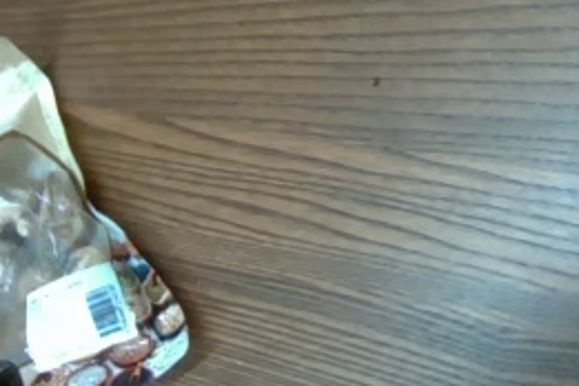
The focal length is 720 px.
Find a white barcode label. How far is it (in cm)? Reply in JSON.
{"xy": [80, 320], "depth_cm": 34.9}
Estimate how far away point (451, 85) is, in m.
0.349
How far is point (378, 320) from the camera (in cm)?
34.3
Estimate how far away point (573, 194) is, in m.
0.324
